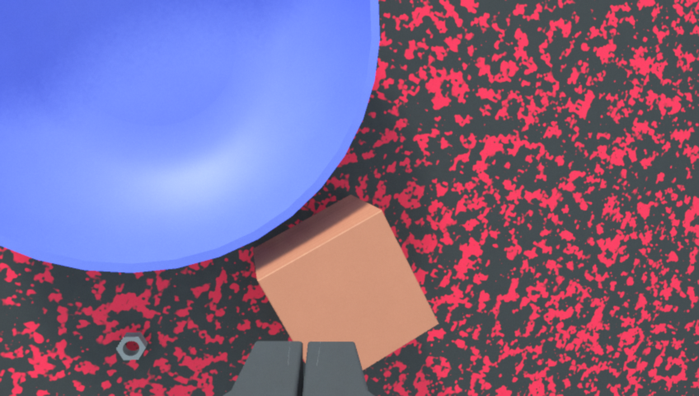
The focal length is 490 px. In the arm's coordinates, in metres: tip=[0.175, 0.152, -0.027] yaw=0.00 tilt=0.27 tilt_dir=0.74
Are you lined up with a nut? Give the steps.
Nut: at (130, 353)
Spot straight below the gripper: (280, 296)
Offset right in the image ≈ -0.057 m
Offset up in the image ≈ -0.035 m
Image right, in the arm's axes = (cos(yaw), sin(yaw)) = (cos(0.00), sin(0.00)) = (1.000, 0.000)
Image up, in the arm's axes = (-sin(yaw), cos(yaw)) = (0.000, 1.000)
Move = offset right × image right + offset up × image up = -0.057 × (1.000, 0.000) + (-0.035) × (0.000, 1.000) = (-0.057, -0.035) m
Goal = tip + move = (0.175, 0.152) + (-0.057, -0.035) = (0.118, 0.117) m
Distance to move = √((-0.057)² + (-0.035)²) = 0.067 m
Lined up (within 0.02 m)? 0.067 ≥ 0.02, so no
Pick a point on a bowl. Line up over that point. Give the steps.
Bowl: at (172, 122)
Spot straight below the gripper: (280, 296)
Offset right in the image ≈ -0.038 m
Offset up in the image ≈ 0.058 m
Image right, in the arm's axes = (cos(yaw), sin(yaw)) = (cos(0.00), sin(0.00)) = (1.000, 0.000)
Image up, in the arm's axes = (-sin(yaw), cos(yaw)) = (0.000, 1.000)
Move = offset right × image right + offset up × image up = -0.038 × (1.000, 0.000) + 0.058 × (0.000, 1.000) = (-0.038, 0.058) m
Goal = tip + move = (0.175, 0.152) + (-0.038, 0.058) = (0.137, 0.210) m
Distance to move = √((-0.038)² + 0.058²) = 0.069 m
Lined up already (within 0.02 m)? 0.069 ≥ 0.02, so no
